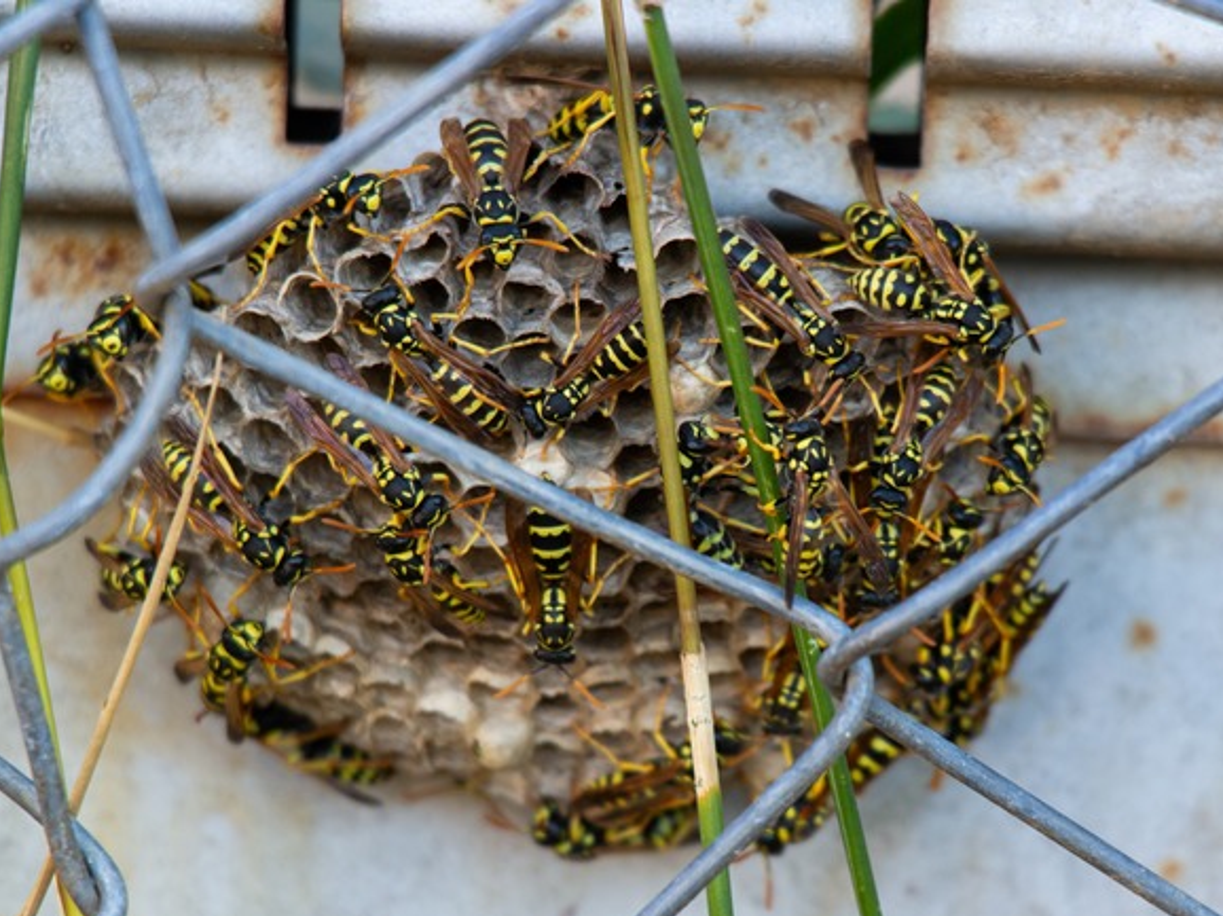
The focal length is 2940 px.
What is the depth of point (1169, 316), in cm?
31.8
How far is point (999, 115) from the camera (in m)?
0.311
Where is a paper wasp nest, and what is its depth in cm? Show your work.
Location: (593, 455)
Opposite edges: (403, 773), (663, 157)
Span in pixels = √((663 − 403)² + (773 − 157)²) = 669 px
Real span ≈ 7.0 cm
Distance = focal length × real span ÷ span in pixels = 2940 × 7.0 ÷ 669 = 30.8 cm
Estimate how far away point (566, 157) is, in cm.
29.9
